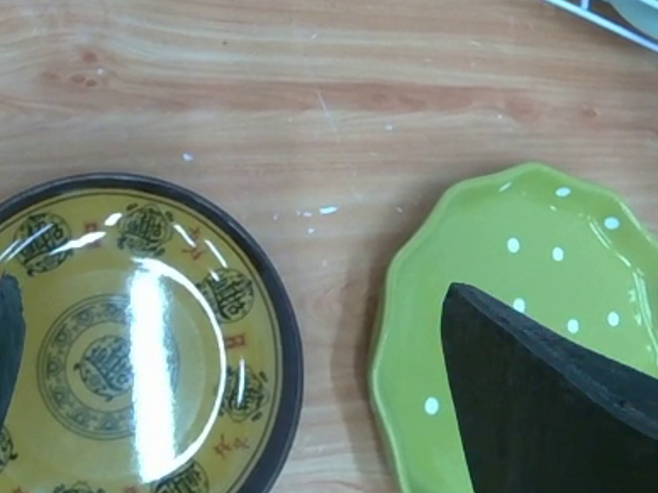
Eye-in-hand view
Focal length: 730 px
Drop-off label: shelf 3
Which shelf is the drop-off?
Shelf 3
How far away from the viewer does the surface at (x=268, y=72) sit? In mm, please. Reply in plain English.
The surface at (x=268, y=72) sits 332 millimeters from the camera.
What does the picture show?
A yellow patterned plate with a dark rim and a green plate with white dots sit on a wood-grain surface, with black gripper fingers in view.
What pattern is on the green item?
White polka dots
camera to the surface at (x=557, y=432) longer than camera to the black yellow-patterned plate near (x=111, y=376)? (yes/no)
No.
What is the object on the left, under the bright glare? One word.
Plate
